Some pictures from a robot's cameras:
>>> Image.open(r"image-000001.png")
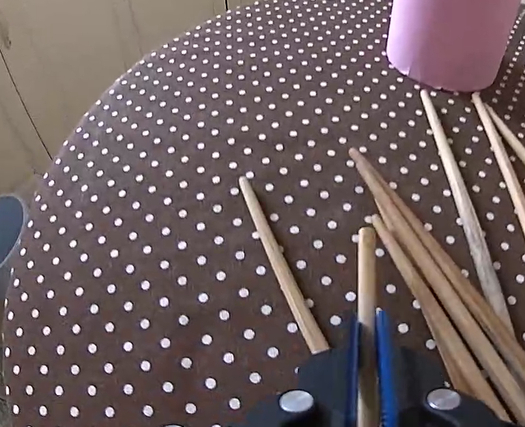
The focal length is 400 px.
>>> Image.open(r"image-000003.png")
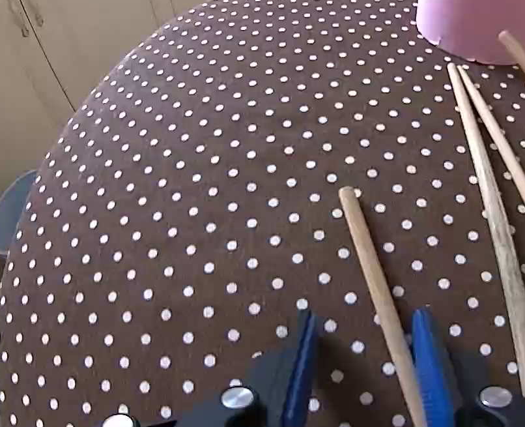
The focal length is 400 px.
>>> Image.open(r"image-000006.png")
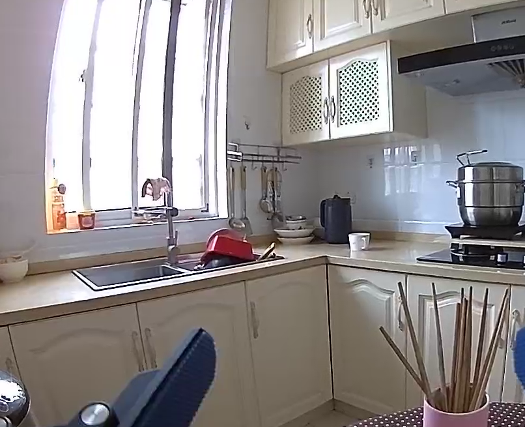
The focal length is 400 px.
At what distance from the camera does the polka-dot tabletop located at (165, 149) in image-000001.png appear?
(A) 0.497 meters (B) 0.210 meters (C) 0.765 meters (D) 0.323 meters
B
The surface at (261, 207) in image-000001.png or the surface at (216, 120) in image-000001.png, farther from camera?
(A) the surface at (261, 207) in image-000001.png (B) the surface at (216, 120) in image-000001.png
B
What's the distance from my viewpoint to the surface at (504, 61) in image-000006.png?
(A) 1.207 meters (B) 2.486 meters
A
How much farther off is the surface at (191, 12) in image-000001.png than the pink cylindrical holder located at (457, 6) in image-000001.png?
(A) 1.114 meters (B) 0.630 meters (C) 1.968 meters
A
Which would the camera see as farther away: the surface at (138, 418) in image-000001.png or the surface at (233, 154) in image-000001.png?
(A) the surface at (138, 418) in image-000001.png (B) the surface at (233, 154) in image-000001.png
B
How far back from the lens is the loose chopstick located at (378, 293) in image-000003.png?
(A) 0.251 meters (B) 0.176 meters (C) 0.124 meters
C
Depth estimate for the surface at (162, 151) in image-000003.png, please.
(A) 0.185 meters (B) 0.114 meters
A
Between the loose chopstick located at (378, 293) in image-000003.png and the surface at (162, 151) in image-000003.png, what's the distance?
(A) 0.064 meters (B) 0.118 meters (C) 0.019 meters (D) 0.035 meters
B
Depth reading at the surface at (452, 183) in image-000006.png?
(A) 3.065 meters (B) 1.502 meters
B
